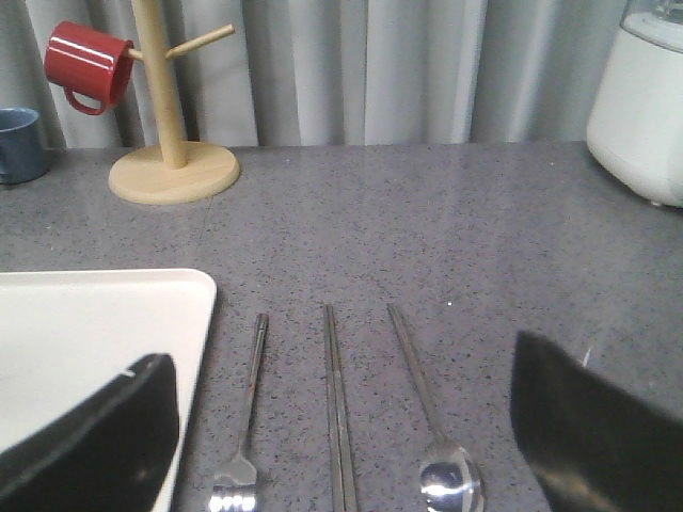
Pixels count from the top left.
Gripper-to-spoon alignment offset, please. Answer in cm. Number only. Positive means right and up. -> 6.2, -16.9
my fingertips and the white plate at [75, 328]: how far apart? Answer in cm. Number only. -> 36.4
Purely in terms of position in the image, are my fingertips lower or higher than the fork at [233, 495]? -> higher
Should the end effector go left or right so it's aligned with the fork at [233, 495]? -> left
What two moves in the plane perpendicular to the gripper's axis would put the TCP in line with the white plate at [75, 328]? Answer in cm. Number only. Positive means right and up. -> -21.0, -13.6
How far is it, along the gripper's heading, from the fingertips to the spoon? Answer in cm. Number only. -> 15.0
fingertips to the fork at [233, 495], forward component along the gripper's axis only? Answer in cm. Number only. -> 13.5
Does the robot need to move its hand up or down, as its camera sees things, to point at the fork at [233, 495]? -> down
